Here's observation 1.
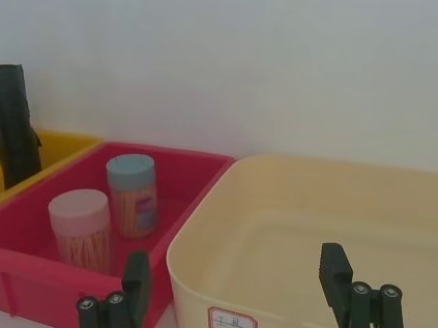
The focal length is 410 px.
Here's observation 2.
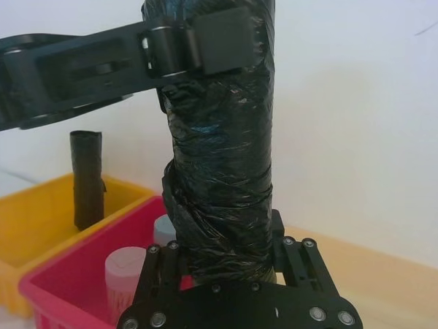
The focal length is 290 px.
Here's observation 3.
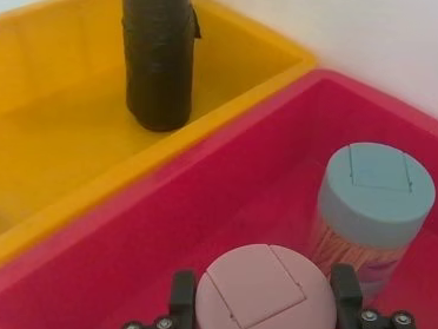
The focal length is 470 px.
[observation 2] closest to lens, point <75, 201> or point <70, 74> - Point <70, 74>
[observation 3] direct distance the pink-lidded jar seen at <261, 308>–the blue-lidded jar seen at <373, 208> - 6.8cm
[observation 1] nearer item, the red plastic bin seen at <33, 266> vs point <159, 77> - The red plastic bin seen at <33, 266>
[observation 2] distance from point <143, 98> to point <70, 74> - 39.3cm
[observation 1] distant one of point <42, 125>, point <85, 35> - Point <42, 125>
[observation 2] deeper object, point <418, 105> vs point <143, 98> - Point <143, 98>
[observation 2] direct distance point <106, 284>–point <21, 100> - 26.4cm
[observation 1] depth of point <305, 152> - 46.6cm
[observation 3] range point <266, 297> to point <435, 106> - 18.0cm
